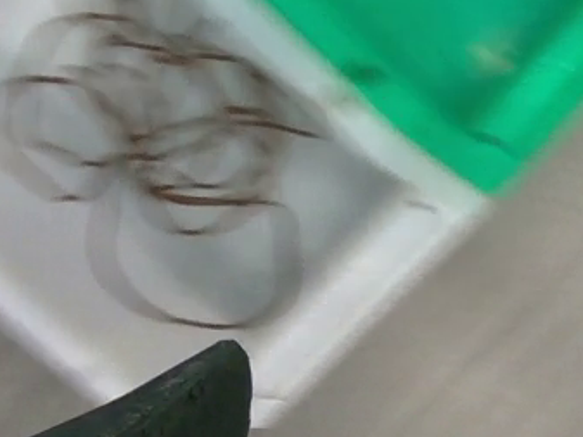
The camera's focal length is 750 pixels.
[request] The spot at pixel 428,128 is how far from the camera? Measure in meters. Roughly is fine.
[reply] It's about 0.20m away.
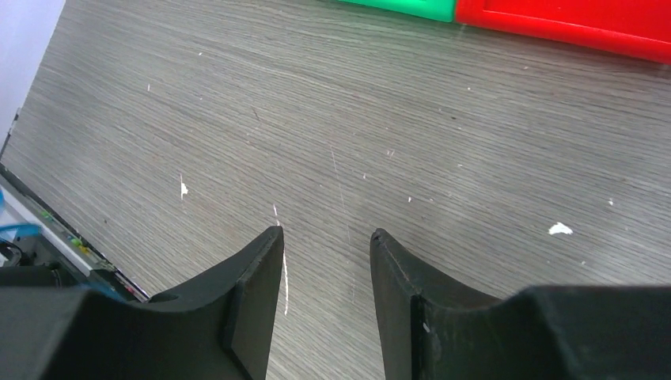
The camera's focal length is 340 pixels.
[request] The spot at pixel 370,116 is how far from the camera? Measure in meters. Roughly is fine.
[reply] It's about 0.24m away.
